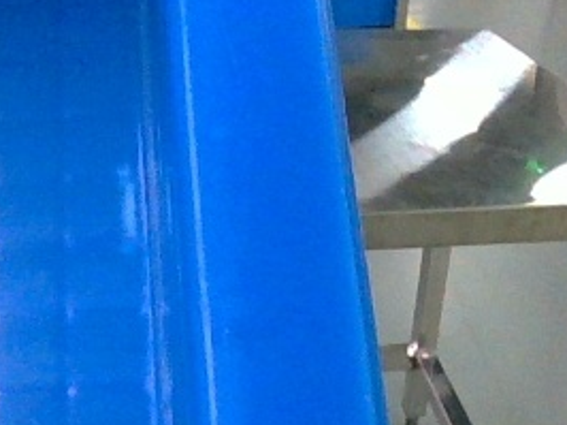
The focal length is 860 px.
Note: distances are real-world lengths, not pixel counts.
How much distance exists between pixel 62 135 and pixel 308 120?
0.606ft

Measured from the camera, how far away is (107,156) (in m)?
0.254

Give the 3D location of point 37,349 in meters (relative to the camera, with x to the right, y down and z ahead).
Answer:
(-0.067, 0.037, 0.227)

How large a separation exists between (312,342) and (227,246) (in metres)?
0.012

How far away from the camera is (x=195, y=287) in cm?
7.7

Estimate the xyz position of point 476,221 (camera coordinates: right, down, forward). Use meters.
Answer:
(0.180, 0.010, 0.834)

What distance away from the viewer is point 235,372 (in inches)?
2.88

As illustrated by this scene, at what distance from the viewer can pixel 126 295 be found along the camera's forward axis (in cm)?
23.5

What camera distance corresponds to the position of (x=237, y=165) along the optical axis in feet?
0.265

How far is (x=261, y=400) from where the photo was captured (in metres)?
0.073

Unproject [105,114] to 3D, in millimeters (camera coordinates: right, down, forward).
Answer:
(-54, -30, 259)

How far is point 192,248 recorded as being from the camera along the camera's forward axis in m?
0.078

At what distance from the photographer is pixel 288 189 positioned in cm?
8.0

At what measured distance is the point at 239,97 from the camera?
0.084 m
